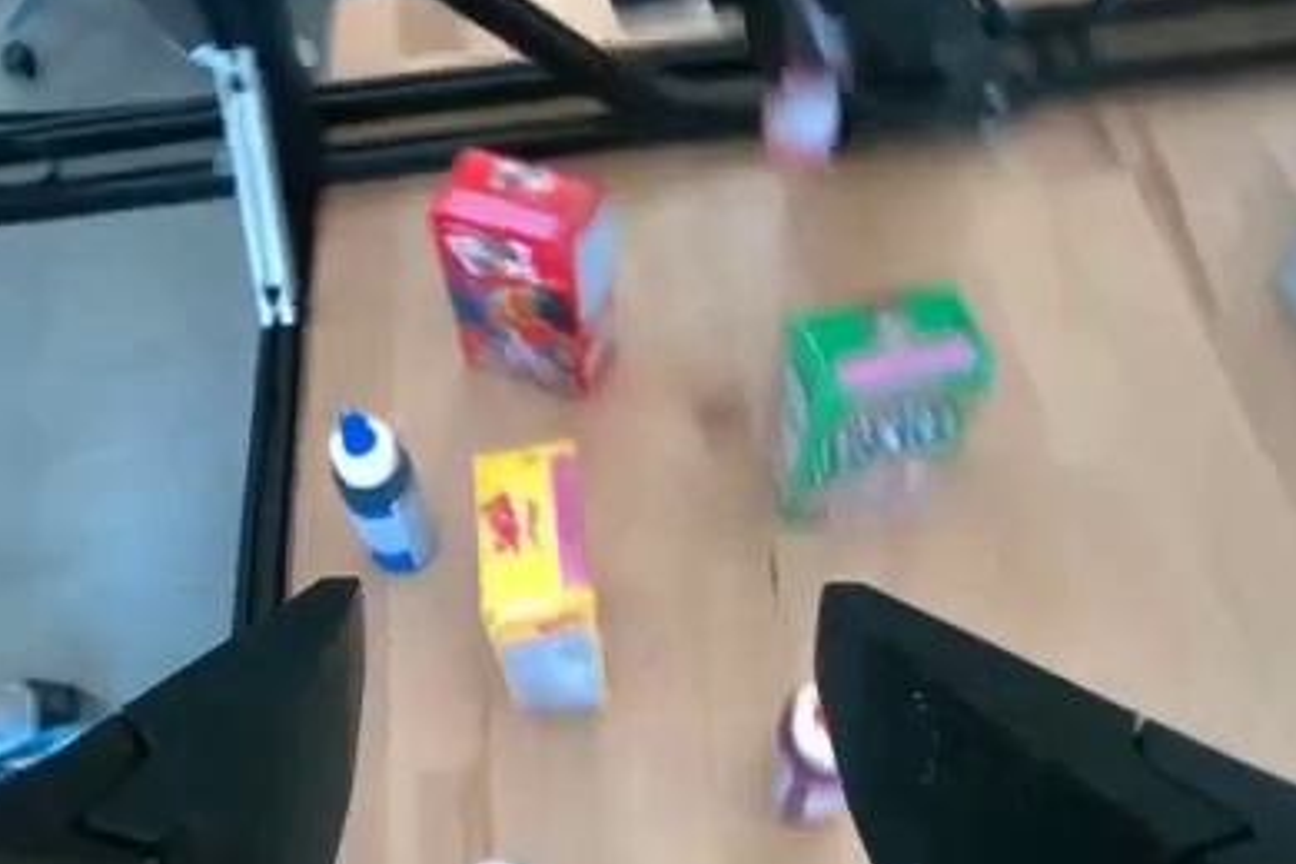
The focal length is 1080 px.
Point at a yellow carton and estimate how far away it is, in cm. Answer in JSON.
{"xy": [530, 530], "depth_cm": 39.5}
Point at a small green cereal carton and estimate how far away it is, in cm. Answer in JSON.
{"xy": [885, 357], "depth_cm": 41.9}
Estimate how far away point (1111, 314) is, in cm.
56.0
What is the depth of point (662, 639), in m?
0.500
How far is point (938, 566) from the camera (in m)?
0.501
